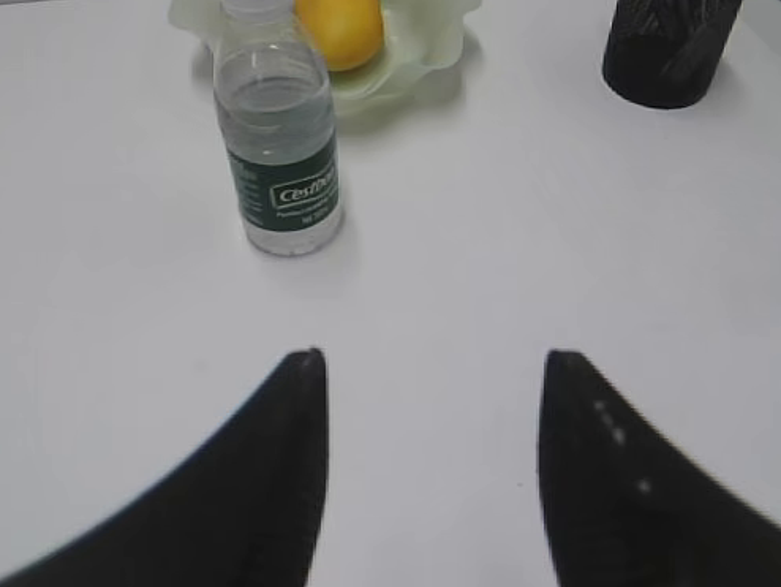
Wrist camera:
Forward distance along the gripper's pointing direction, fingertips to the bottle? Answer: Approx. 23.6 cm.
What depth would a depth sensor at the camera report for the mango? Answer: 51.0 cm, roughly.
How far in the gripper's pointing direction does the pen holder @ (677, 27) lie beyond the fingertips? Answer: 38.6 cm forward.
In the tool frame, what's the up-or-down component of the offset to the mango from the tool axis? Answer: Approximately 0.8 cm up.
To get my fingers lined up with the mango, which way and how far do I move sideways? Answer: It comes to 5.5 cm left.
